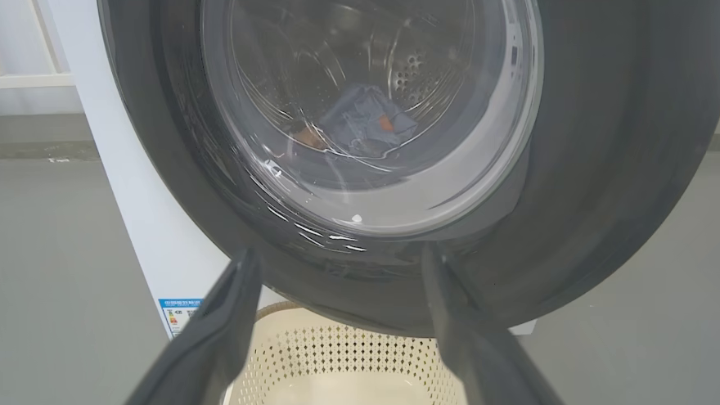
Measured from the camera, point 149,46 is 0.34 m away.
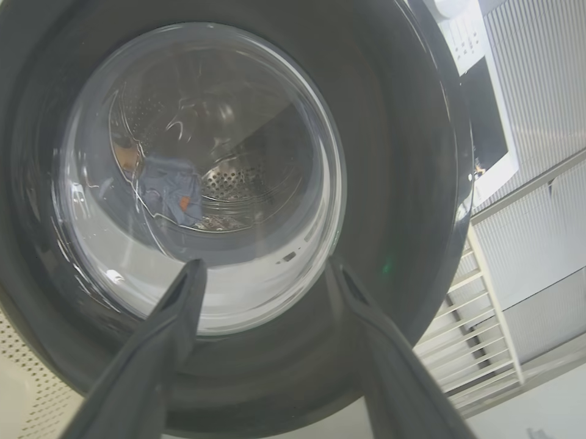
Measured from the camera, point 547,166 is 1.28 m away.
